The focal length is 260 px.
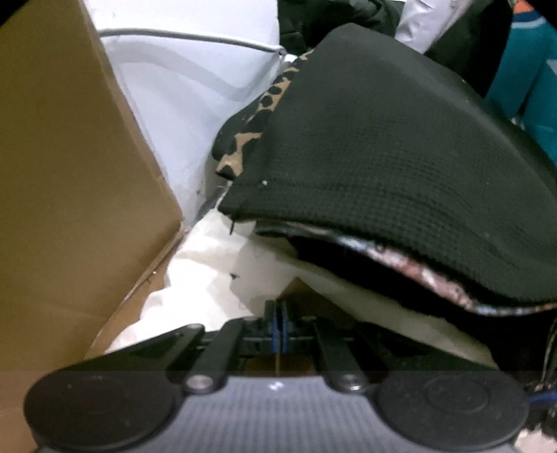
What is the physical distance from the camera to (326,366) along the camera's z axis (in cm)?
7.3

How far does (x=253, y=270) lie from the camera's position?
0.169 meters

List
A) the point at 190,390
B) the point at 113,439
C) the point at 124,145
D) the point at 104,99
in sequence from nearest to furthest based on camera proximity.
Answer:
the point at 113,439
the point at 190,390
the point at 104,99
the point at 124,145

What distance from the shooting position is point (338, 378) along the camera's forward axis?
0.062 meters

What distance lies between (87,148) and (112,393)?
0.142 metres

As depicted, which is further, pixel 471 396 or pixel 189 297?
pixel 189 297

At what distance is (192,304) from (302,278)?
0.243 feet

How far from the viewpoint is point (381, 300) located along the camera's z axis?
0.147 metres

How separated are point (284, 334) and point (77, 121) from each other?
6.24 inches

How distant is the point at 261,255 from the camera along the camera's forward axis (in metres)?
0.173

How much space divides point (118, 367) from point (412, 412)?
0.269 ft

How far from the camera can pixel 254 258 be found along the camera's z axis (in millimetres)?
173

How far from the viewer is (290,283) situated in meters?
0.163

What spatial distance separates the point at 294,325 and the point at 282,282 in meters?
0.057

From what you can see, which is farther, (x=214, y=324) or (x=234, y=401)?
(x=214, y=324)

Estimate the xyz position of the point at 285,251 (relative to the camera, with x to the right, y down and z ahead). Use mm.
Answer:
(7, 4, 171)

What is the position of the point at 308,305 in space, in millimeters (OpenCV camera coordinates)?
(20, 36, 154)

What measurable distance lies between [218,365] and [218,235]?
0.406 ft

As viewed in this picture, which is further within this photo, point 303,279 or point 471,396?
point 303,279

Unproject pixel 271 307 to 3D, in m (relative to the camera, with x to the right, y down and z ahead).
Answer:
(-0.002, 0.032, 0.132)

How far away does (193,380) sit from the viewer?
0.062 meters

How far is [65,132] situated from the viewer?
0.324 feet

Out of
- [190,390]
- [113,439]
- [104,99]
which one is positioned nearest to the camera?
[113,439]
